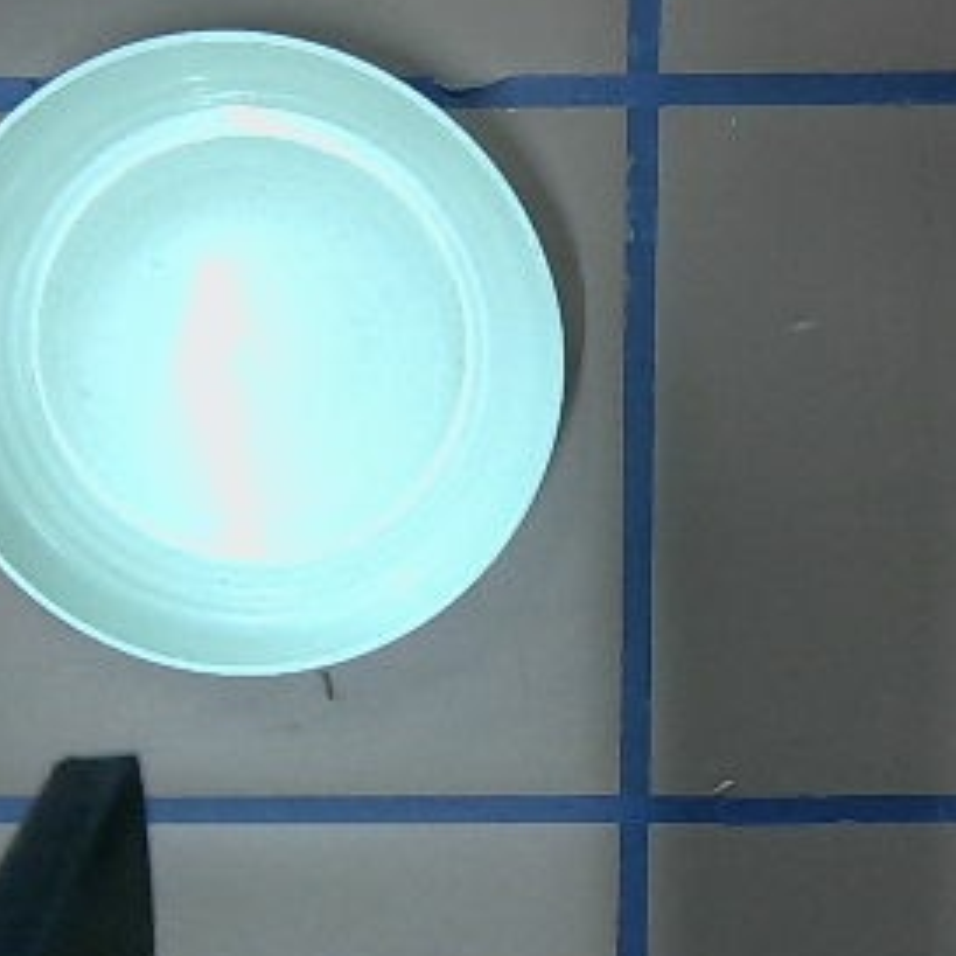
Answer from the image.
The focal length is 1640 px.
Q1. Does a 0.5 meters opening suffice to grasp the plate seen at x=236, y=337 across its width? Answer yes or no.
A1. Yes.

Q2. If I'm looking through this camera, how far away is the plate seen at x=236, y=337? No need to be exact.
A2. The depth is 51 centimeters.

